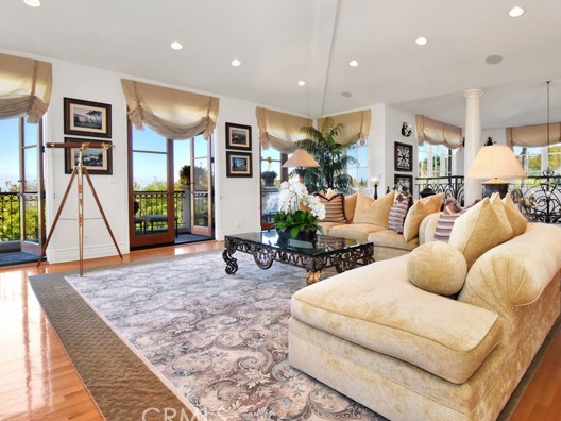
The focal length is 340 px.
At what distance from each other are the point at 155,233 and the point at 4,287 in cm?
266

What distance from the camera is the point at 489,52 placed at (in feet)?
15.3

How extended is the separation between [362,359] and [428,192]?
271 inches

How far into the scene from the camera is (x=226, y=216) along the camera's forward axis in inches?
267

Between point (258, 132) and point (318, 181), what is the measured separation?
1.66 m

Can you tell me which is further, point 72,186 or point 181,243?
point 181,243

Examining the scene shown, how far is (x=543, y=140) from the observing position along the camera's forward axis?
861cm

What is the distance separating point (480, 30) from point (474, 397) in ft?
15.3

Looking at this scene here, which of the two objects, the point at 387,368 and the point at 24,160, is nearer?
the point at 387,368

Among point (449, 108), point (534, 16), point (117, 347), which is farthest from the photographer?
point (449, 108)

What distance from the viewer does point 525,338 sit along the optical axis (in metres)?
1.64

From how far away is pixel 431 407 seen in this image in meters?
1.27

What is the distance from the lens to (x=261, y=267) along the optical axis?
12.0 feet

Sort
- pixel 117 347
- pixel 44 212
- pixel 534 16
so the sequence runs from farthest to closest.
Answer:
pixel 44 212, pixel 534 16, pixel 117 347

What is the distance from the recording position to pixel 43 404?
170 centimetres

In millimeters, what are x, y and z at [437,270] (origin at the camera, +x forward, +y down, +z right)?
(1500, 272, 715)

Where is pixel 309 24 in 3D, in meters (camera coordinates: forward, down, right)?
(4.59, -2.54, 0.41)

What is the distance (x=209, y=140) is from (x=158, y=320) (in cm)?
473

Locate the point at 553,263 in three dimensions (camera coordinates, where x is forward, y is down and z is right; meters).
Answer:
(1.52, 0.25, 1.29)

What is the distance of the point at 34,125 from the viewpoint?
5.11 m

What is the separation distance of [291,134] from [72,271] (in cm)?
504

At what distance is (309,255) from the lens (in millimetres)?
2885

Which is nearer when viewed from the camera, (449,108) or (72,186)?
(72,186)
